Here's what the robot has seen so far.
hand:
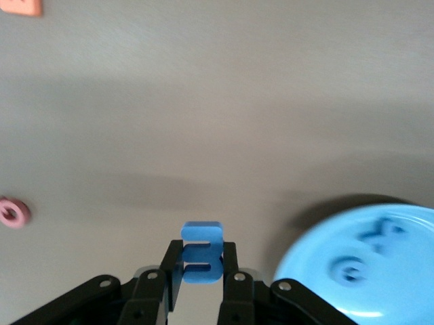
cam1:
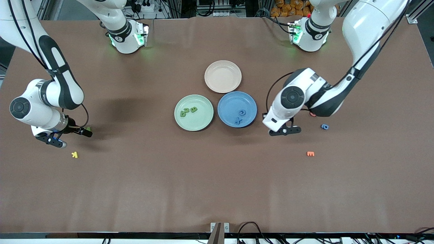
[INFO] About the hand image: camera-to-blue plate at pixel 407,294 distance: 26.0cm.
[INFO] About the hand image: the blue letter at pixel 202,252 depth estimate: 14.6cm.
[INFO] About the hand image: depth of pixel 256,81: 22.1cm.
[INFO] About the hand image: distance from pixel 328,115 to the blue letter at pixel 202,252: 15.6cm.
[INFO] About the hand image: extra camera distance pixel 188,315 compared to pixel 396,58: 10.8cm.
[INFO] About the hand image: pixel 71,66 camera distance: 23.6cm.
